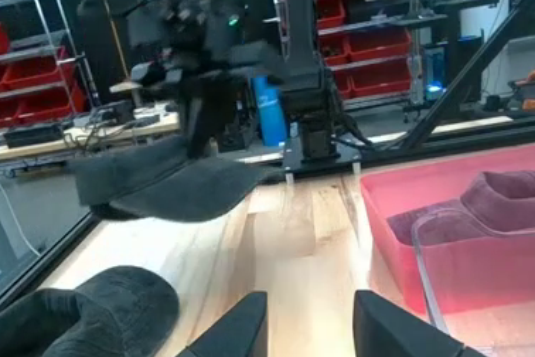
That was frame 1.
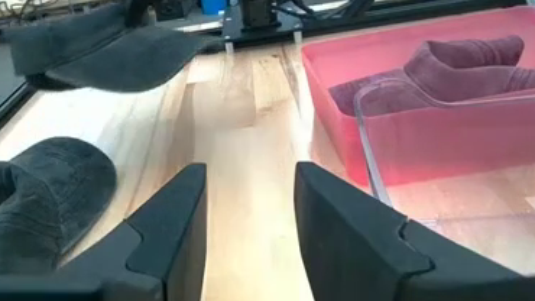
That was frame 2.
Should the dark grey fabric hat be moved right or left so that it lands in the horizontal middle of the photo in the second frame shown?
right

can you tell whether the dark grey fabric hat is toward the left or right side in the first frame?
left

